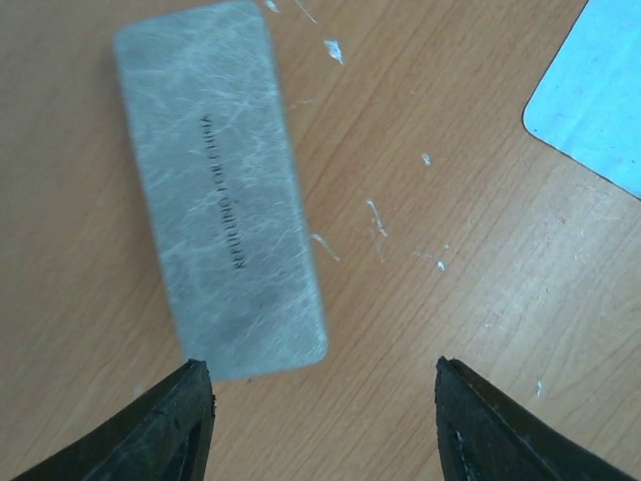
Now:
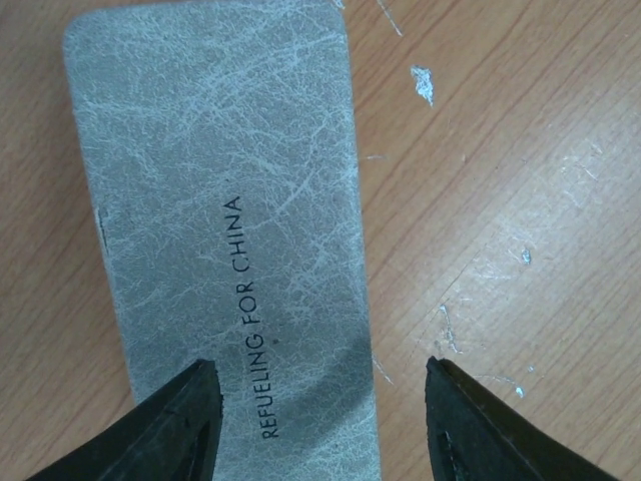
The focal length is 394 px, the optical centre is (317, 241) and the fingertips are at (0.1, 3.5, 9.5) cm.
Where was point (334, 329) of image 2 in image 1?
[272, 190]
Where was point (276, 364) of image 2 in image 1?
[239, 216]
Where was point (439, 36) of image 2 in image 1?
[340, 19]
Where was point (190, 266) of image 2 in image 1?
[185, 157]
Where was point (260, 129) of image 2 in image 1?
[217, 74]
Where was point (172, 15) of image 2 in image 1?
[167, 20]
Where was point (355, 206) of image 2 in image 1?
[276, 112]
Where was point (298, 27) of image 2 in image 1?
[234, 16]
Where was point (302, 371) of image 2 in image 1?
[257, 219]
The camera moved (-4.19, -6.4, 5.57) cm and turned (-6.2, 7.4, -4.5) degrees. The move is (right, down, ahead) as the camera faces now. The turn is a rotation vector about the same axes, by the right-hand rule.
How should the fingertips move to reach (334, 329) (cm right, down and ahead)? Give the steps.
Same point in image 1: (272, 190)
Lens distortion: small
Without the rotation = (272, 190) rotated by (6.2, -7.4, 4.5) degrees = (224, 139)
Parallax in y = 139 - 329 = -190 px
Pixels from centre = 139 - 241 = -102 px
Depth = (focal length * move down - pixels from centre * move ahead) / parallax = (394 * (-6.4) - (-102) * 5.57) / (-190) = (-2521.6 - (-568.14)) / (-190) = -1953.46 / (-190) = 10.3 cm
Right of the camera = (x - centre x) * depth / focal length = (334 - 317) * 10.3 / 394 = 0.4 cm
Down from the camera = (y - centre y) * depth / focal length = (329 - 241) * 10.3 / 394 = 2.3 cm
From the fingertips = (right, down, depth) - fingertips = (0.4, 2.3, 10.3) - (0.1, 3.5, 9.5) = (0.3, -1.2, 0.8) cm
Between the fingers? maybe
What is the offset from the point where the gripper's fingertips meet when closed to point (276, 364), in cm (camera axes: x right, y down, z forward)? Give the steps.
Same point in image 1: (239, 216)
Lens distortion: small
Without the rotation = (239, 216) rotated by (6.2, -7.4, 4.5) degrees = (187, 163)
Parallax in y = 163 - 364 = -201 px
Pixels from centre = 163 - 241 = -78 px
Depth = (focal length * move down - pixels from centre * move ahead) / parallax = (394 * (-6.4) - (-78) * 5.57) / (-201) = (-2521.6 - (-434.46)) / (-201) = -2087.14 / (-201) = 10.4 cm
Right of the camera = (x - centre x) * depth / focal length = (276 - 317) * 10.4 / 394 = -1.1 cm
Down from the camera = (y - centre y) * depth / focal length = (364 - 241) * 10.4 / 394 = 3.2 cm
From the fingertips = (right, down, depth) - fingertips = (-1.1, 3.2, 10.4) - (0.1, 3.5, 9.5) = (-1.2, -0.3, 0.9) cm
Between the fingers? maybe
